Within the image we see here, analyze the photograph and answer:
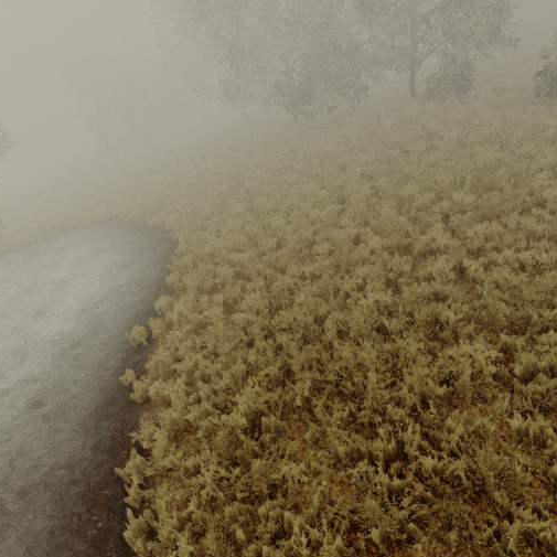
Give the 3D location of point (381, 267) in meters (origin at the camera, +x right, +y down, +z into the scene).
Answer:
(2.36, -0.28, 8.35)

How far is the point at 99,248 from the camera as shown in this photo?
15706 mm

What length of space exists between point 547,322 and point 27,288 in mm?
16602

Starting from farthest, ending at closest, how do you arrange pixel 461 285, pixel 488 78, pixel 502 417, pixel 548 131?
pixel 488 78 → pixel 548 131 → pixel 461 285 → pixel 502 417

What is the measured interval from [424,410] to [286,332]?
8.74ft

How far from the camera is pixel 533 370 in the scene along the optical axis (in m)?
5.27

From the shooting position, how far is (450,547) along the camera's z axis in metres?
3.80

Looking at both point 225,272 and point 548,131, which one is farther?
point 548,131

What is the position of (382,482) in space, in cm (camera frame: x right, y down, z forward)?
(120, 238, 431)

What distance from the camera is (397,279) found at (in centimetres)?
787

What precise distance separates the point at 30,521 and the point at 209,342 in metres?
3.92

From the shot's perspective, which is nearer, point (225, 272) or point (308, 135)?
point (225, 272)

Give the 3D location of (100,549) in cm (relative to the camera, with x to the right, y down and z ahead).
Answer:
(-236, 357, 468)

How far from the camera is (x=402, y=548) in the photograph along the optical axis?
399 centimetres

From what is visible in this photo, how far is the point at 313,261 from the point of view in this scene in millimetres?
8854

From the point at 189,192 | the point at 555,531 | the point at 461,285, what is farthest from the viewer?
the point at 189,192

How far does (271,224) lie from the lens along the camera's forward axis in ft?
37.8

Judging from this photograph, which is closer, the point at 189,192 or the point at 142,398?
the point at 142,398

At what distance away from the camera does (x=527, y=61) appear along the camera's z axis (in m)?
25.0

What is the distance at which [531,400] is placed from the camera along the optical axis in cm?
493

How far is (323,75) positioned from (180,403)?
24111mm

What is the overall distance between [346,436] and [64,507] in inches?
173
